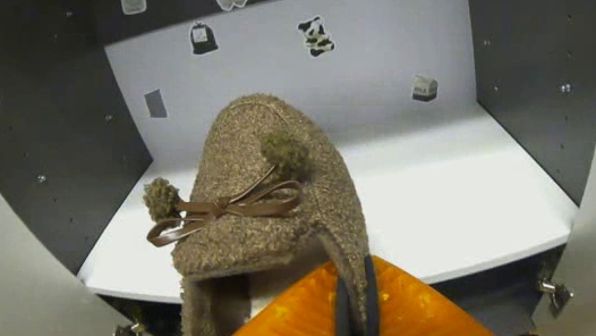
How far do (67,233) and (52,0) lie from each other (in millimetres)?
312

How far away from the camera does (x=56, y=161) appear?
35.1cm

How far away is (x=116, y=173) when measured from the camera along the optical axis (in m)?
0.468

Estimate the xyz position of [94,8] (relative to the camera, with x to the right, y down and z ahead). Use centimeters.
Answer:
(-30.5, -23.3, 41.6)

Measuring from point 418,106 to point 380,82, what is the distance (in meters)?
0.073

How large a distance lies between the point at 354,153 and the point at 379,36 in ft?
0.579

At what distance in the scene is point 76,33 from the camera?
0.390 metres

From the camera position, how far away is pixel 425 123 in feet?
1.553

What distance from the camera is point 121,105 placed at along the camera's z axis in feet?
1.633

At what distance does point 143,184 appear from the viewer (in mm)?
507

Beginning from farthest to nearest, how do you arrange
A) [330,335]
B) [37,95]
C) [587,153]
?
[37,95] > [587,153] > [330,335]

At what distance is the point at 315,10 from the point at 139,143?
0.352 m

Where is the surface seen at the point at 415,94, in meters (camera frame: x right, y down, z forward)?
(0.166, -0.114, 0.484)

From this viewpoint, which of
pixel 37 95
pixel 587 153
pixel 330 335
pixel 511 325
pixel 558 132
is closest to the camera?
pixel 330 335

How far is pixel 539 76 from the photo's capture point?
0.273 m

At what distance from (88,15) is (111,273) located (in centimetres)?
38.0

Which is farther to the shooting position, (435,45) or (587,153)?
(435,45)

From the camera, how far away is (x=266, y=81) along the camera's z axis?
1.578 ft

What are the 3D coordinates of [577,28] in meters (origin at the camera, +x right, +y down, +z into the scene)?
(0.204, -0.104, 0.188)

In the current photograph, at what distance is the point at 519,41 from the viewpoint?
290mm

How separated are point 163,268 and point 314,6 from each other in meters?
0.389

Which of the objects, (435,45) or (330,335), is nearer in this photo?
(330,335)

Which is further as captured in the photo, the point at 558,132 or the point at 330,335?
the point at 558,132
